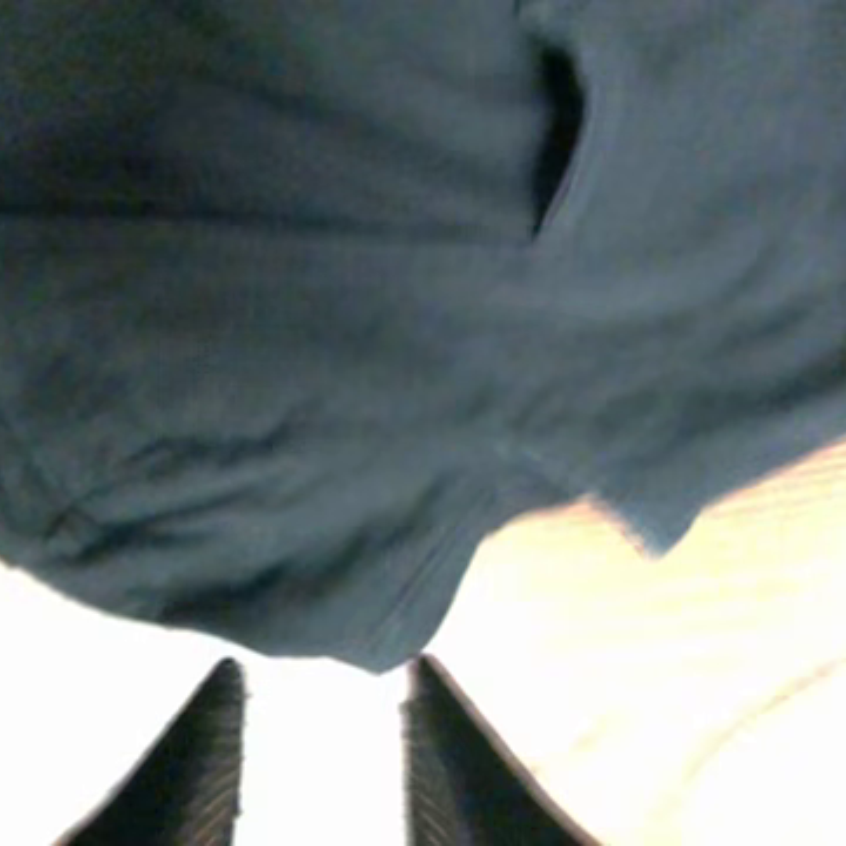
gripper tip distance to the garment at (301, 283) (cm): 12
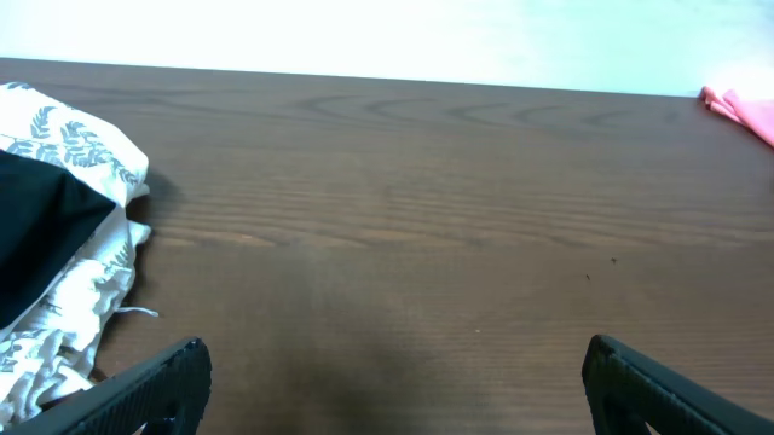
gripper tip distance to the cloth at (55, 134) (cm): 27
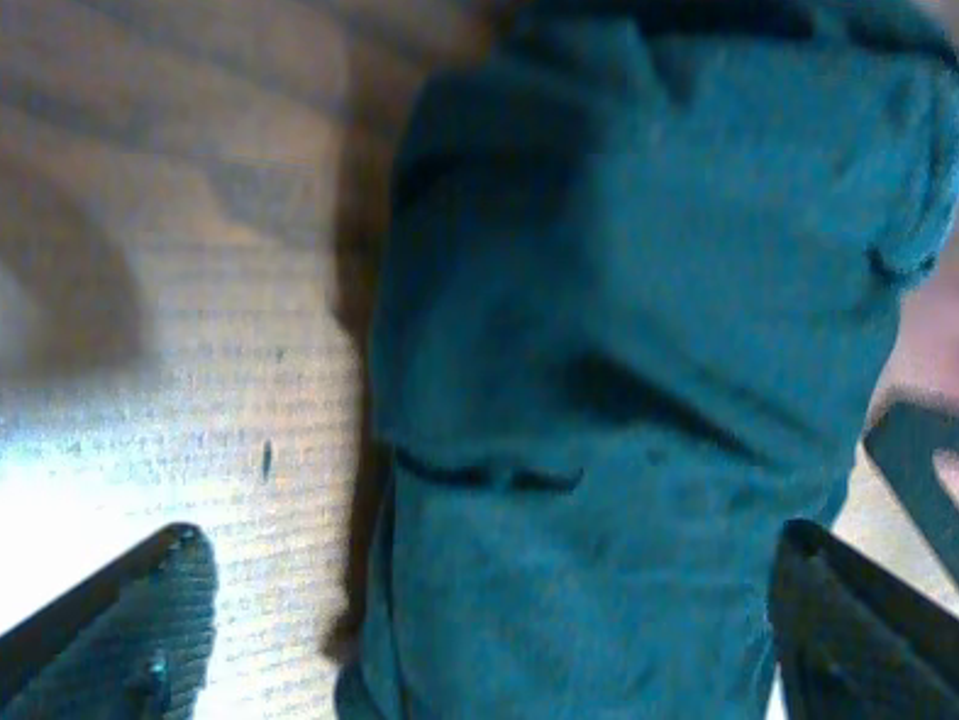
gripper tip distance to the cloth at (679, 184) (cm): 8
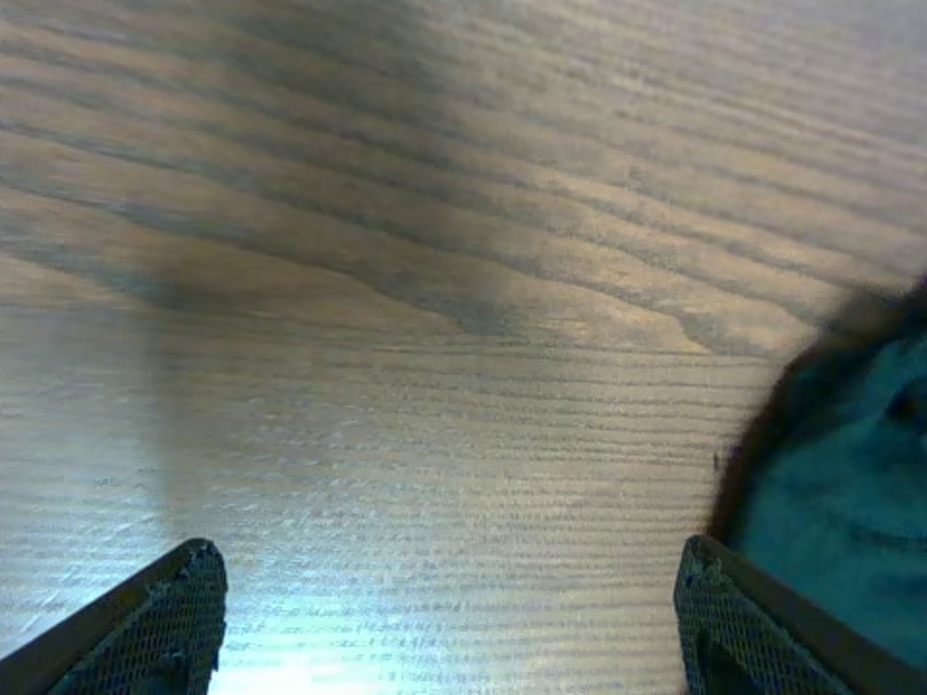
gripper tip distance to the teal cloth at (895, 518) (cm): 20
